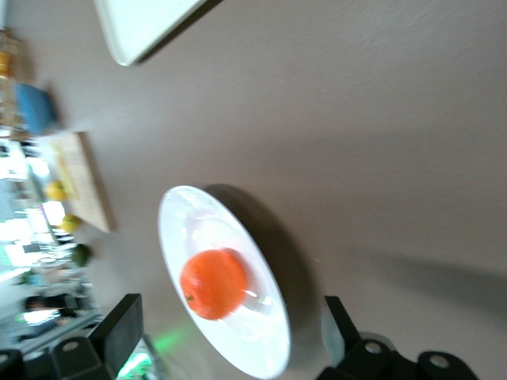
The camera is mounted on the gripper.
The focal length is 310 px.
I'm wondering whether the orange at (214, 284) is less wide than 3cm.
no
